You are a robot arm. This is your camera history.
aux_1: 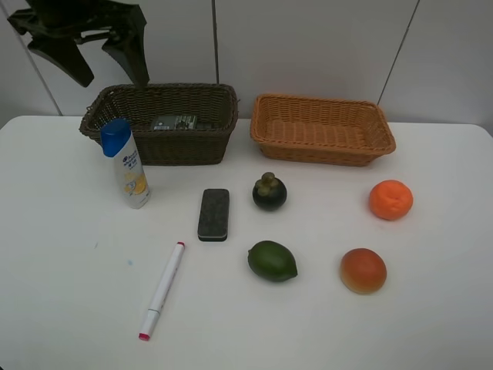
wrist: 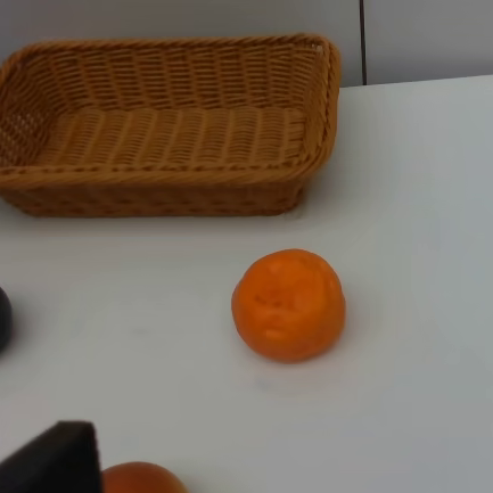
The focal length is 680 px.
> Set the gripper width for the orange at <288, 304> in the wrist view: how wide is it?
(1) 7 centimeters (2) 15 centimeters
1
